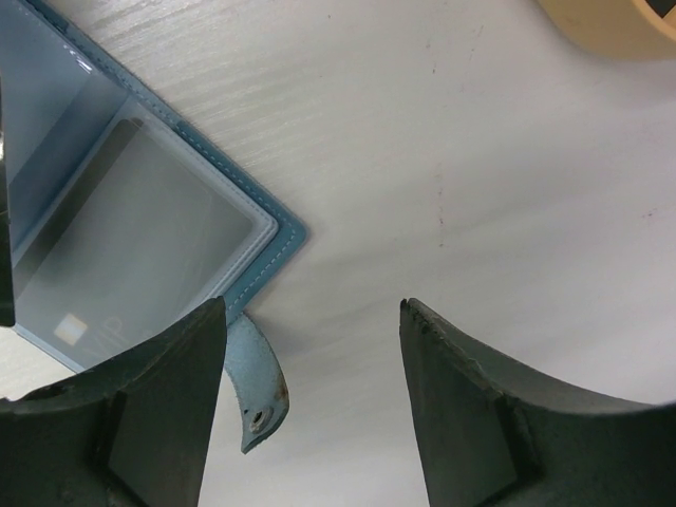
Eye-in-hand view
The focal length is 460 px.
Along the viewing direction, how far away is the spot at pixel column 116, row 21 (cm)?
Answer:
14.1
Along the viewing direction, how far away is the spot at pixel column 374, row 446 (cm)?
Answer:
19.9
Along the viewing direction, how far away is the spot at pixel column 578, row 444 (cm)?
Answer:
5.0
Along the viewing direction, how far away is the spot at pixel column 651, row 455 (cm)?
Answer:
4.4
Along the viewing direction, how far away is the spot at pixel column 346, row 432 (cm)?
Answer:
19.6
Along the viewing direction, how far away is the spot at pixel column 654, row 255 (cm)?
Answer:
18.0
Along the viewing direction, how far away is the spot at pixel column 8, row 54 (cm)?
Answer:
13.2
What's the as-the-crow-flies distance from the spot at pixel column 578, row 444 to the spot at pixel column 374, row 446 (cm)?
Answer:
16.3
